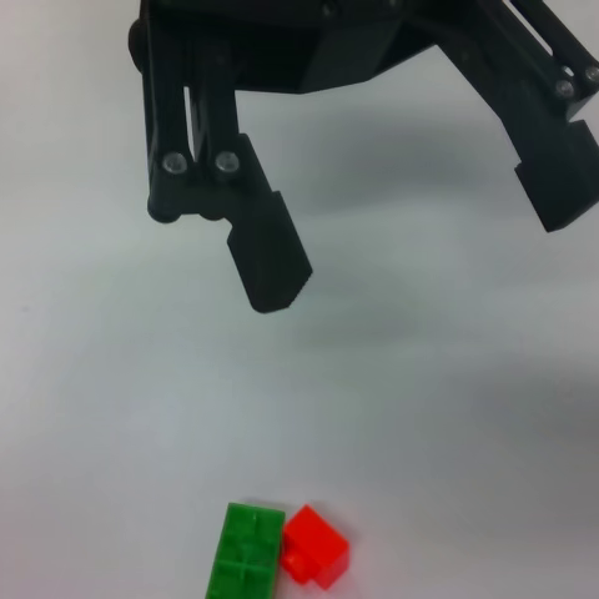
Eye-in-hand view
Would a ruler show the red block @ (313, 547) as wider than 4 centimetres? nope
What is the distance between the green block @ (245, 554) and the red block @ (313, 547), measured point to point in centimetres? It comes to 1.8 centimetres.
